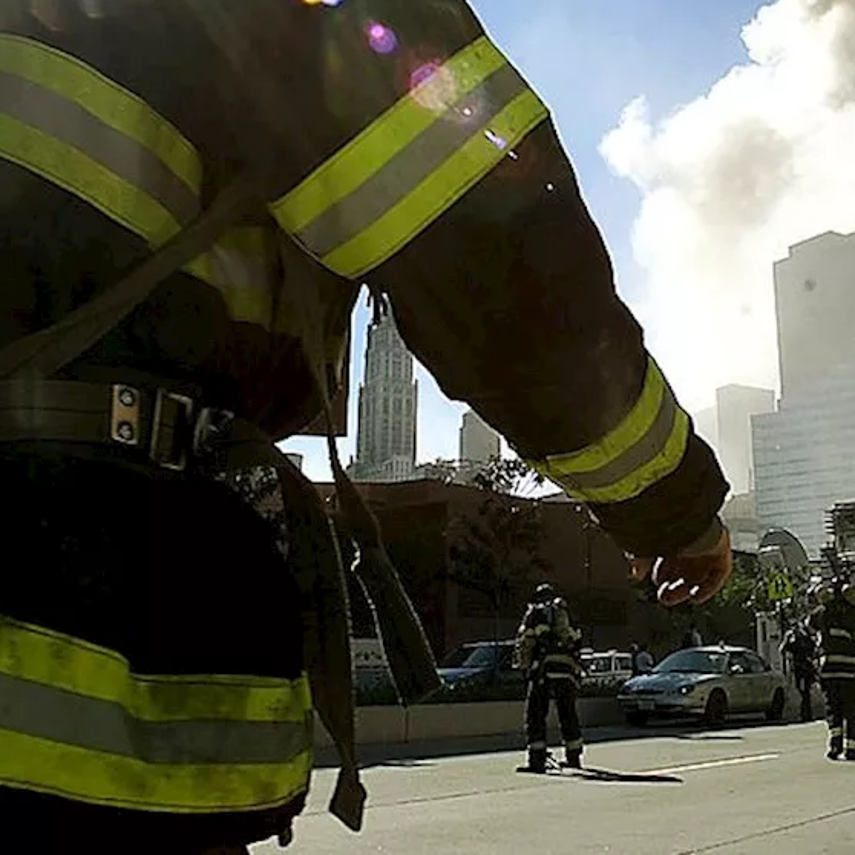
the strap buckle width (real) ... 0.06 metres
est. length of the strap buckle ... 0.10 metres
